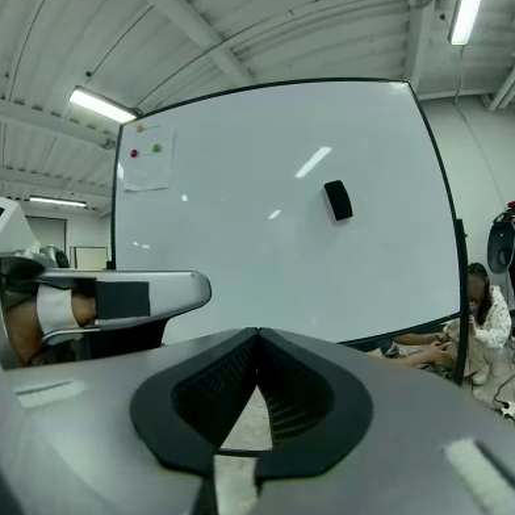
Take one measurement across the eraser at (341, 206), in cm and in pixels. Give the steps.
Actual span ≈ 10.3 cm
Edges: (332, 182), (346, 219)
Span in pixels = √((346 - 332)² + (219 - 182)²) = 40 px
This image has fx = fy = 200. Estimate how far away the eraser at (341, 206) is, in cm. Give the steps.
Distance from the camera = focal length × actual span / span in pixels = 200 × 10.3 / 40 = 51.5 cm
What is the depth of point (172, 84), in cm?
139.7
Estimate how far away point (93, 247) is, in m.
4.041
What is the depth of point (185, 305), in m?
0.129
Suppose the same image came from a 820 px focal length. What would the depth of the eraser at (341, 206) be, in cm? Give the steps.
Distance from the camera = focal length × actual span / span in pixels = 820 × 10.3 / 40 = 211.2 cm
